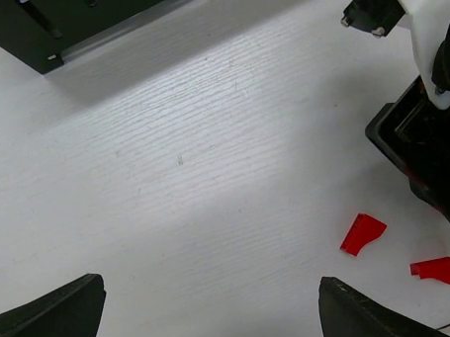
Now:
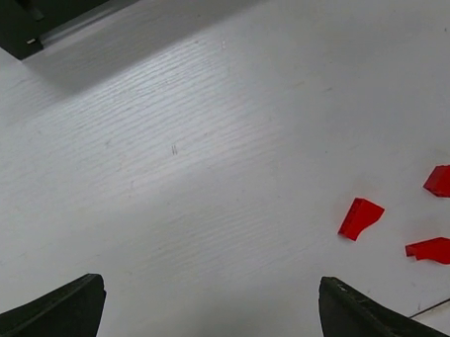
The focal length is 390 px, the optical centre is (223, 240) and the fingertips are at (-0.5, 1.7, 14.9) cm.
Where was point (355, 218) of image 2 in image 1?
[357, 233]
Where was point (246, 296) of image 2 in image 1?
[246, 307]
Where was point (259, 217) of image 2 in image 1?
[261, 229]
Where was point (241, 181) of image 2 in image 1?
[245, 192]
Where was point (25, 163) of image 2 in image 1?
[41, 169]
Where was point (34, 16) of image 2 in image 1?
[53, 34]
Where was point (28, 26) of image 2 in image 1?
[48, 43]
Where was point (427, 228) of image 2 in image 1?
[431, 247]
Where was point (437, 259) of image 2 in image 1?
[443, 279]
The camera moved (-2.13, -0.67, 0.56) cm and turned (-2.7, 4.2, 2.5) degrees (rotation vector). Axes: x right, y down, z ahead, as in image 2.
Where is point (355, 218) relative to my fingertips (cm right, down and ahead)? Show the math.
Same point in image 1: (357, 233)
Lens distortion: small
With the camera's turn undone = (357, 233) rotated by (2.7, -4.2, -2.5) degrees = (325, 210)
Disparity in x = 325 - 355 = -30 px
Pixels from centre = 325 - 223 = 102 px
Depth = (focal length · move right - pixels from centre · move ahead) / disparity = (390 · (-2.13) - 102 · 0.56) / (-30) = (-830.7 - 57.12) / (-30) = -887.82 / (-30) = 29.6 cm
Right of the camera = (x - centre x) · depth / focal length = (355 - 223) · 29.6 / 390 = 10.0 cm
Down from the camera = (y - centre y) · depth / focal length = (218 - 240) · 29.6 / 390 = -1.7 cm
From the fingertips = (right, down, depth) - fingertips = (10.0, -1.7, 29.6) - (-0.5, 1.7, 14.9) = (10.5, -3.4, 14.7) cm
Is that point where the fingertips would close? no
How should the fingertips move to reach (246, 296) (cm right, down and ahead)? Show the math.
Same point in image 1: (246, 307)
Lens distortion: small
With the camera's turn undone = (246, 307) rotated by (2.7, -4.2, -2.5) degrees = (220, 288)
Disparity in x = 220 - 246 = -26 px
Pixels from centre = 220 - 223 = -3 px
Depth = (focal length · move right - pixels from centre · move ahead) / disparity = (390 · (-2.13) - (-3) · 0.56) / (-26) = (-830.7 - (-1.68)) / (-26) = -829.02 / (-26) = 31.9 cm
Right of the camera = (x - centre x) · depth / focal length = (246 - 223) · 31.9 / 390 = 1.9 cm
Down from the camera = (y - centre y) · depth / focal length = (296 - 240) · 31.9 / 390 = 4.6 cm
From the fingertips = (right, down, depth) - fingertips = (1.9, 4.6, 31.9) - (-0.5, 1.7, 14.9) = (2.4, 2.9, 17.0) cm
Is that point where the fingertips would close? no
